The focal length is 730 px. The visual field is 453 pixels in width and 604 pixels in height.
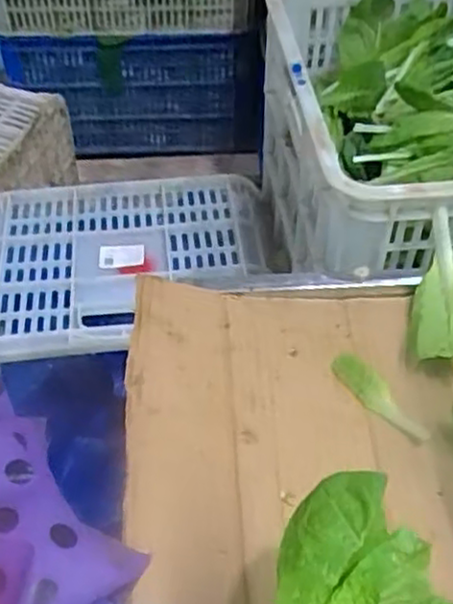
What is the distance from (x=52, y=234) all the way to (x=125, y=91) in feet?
2.549

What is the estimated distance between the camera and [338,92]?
2.952 ft

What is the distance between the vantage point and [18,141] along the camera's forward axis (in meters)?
1.112

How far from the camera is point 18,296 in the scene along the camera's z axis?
35.39 inches

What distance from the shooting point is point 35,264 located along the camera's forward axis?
0.940m

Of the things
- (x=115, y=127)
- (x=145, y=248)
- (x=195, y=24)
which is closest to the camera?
(x=145, y=248)

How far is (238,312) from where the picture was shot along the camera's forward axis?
614 millimetres

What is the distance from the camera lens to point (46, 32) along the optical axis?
1.526 m

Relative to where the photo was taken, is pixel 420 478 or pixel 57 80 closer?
pixel 420 478

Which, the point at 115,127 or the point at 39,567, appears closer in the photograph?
the point at 39,567

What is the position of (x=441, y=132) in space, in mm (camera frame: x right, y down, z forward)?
(222, -174, 785)

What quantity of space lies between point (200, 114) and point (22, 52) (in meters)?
0.412

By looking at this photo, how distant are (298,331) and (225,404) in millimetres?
104

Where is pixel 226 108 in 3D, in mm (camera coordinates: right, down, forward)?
(-1, -445, 1736)

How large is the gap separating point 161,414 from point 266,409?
83mm

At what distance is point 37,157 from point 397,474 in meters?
0.837

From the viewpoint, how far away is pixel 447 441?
0.541m

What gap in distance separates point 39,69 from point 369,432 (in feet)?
4.309

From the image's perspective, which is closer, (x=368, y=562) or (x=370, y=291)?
(x=368, y=562)

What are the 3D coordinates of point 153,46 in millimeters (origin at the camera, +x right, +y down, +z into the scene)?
(-156, -532, 1579)

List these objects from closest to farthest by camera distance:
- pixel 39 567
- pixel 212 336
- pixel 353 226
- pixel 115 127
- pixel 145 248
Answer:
1. pixel 39 567
2. pixel 212 336
3. pixel 353 226
4. pixel 145 248
5. pixel 115 127

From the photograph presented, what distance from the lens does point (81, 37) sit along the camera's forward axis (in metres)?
1.542

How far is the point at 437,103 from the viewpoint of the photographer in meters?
0.793
